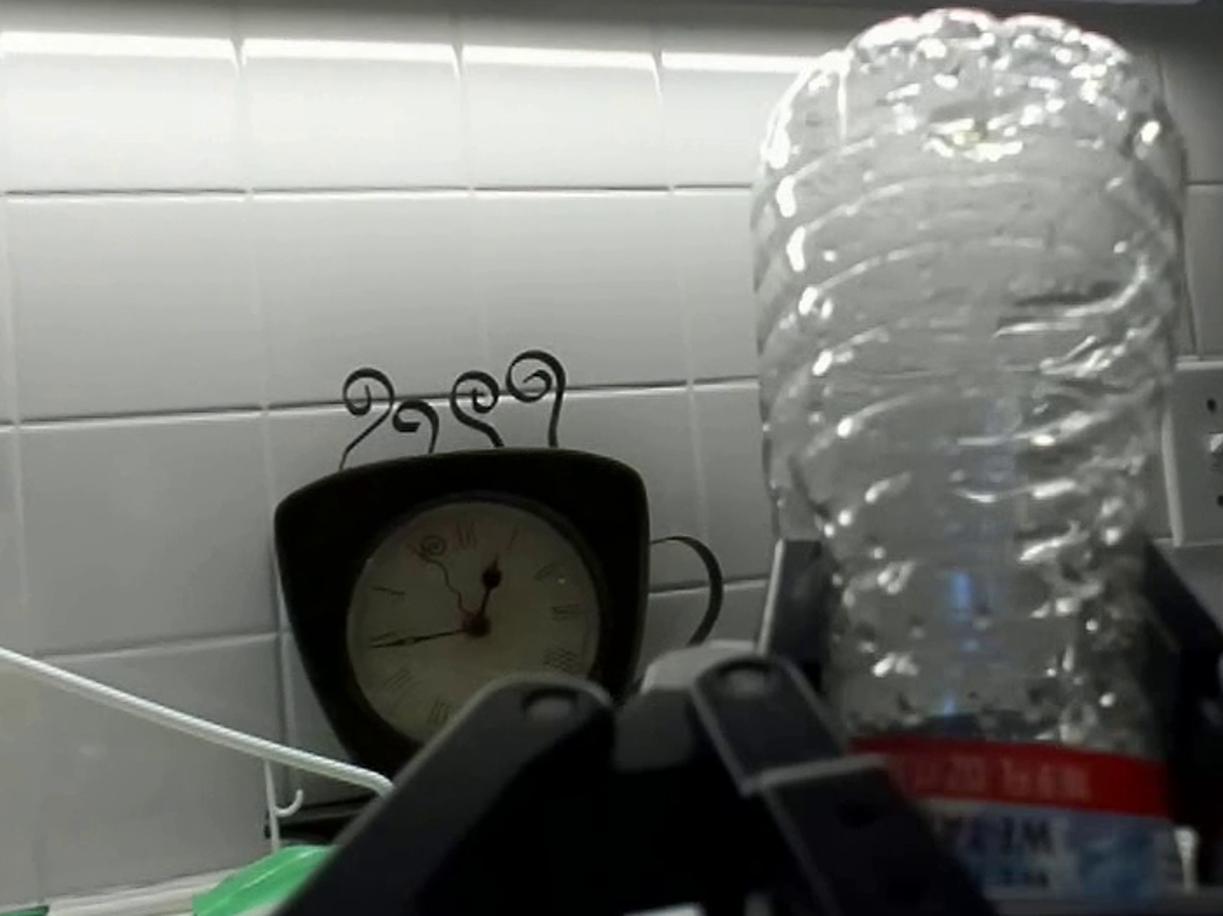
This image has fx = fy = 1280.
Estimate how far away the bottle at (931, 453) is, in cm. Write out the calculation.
Real size ~ 4.6 cm
Edges: (766, 451), (1154, 456)
Size in the image = sqrt((1154 - 766)**2 + (456 - 451)**2) = 388 px
Distance = focal length * real size / size in the image = 1280 * 4.6 / 388 = 15.2 cm
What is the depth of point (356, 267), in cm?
68.7
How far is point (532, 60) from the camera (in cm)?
74.0
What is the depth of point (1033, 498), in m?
0.14
